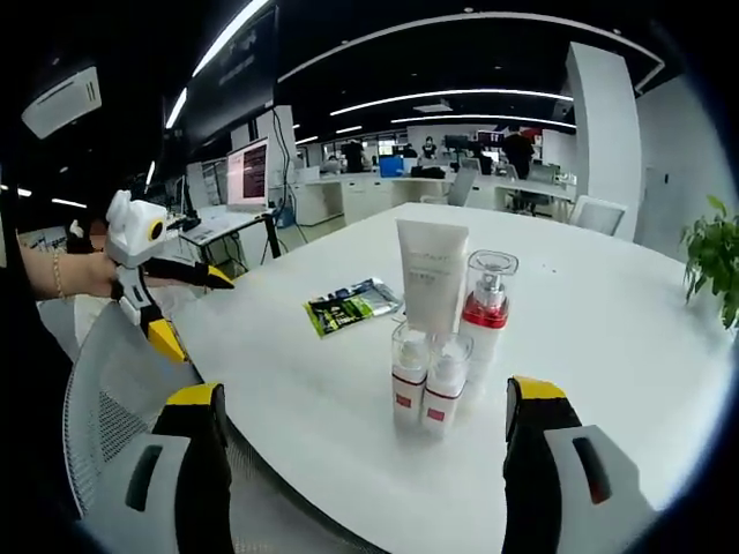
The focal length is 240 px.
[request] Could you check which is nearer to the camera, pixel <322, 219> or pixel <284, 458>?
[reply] Pixel <284, 458> is the nearer one.
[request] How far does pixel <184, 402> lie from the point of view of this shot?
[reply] About 6.9 cm from the camera.
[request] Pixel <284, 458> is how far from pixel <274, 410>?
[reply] 6.8 cm
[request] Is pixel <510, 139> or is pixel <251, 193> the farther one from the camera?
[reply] Pixel <510, 139> is further.
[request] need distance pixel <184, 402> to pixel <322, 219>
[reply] I'd say 398.6 cm.
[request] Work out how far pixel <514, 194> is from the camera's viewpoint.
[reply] 287.3 cm or so.
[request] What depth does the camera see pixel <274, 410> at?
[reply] The camera is 24.6 cm from pixel <274, 410>.
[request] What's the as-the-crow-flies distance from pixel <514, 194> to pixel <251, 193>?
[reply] It comes to 342.2 cm.
